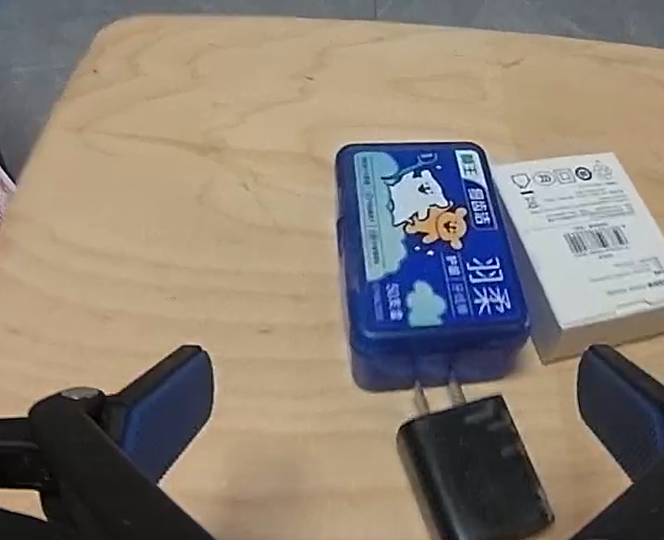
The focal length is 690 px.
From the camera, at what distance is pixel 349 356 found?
0.242 m

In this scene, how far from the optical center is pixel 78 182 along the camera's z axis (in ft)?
0.958

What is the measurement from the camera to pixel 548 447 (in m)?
0.221

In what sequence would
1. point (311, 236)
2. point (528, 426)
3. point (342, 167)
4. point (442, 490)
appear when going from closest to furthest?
1. point (442, 490)
2. point (528, 426)
3. point (342, 167)
4. point (311, 236)

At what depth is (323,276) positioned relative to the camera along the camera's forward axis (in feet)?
0.864

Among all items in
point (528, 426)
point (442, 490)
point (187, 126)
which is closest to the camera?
point (442, 490)

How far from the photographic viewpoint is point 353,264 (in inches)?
8.97

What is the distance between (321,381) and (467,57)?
0.200 meters

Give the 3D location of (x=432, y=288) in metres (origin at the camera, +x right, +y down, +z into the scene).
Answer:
(0.032, 0.006, 0.219)

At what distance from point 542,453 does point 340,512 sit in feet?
0.231

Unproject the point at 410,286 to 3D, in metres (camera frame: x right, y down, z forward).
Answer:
(0.025, 0.005, 0.220)

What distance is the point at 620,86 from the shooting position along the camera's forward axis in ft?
1.100

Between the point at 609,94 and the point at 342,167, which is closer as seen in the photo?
the point at 342,167

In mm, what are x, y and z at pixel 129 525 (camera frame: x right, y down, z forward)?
(-23, 29, 71)

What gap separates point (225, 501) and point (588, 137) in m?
0.233

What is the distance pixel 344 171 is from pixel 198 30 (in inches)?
6.48

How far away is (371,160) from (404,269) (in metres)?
0.051

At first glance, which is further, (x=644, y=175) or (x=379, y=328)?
(x=644, y=175)

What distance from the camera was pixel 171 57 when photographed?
13.58 inches

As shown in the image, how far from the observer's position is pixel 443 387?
23.4cm

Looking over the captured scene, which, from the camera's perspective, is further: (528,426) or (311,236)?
(311,236)

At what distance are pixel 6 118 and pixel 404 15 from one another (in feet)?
2.053

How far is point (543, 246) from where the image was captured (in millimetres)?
238
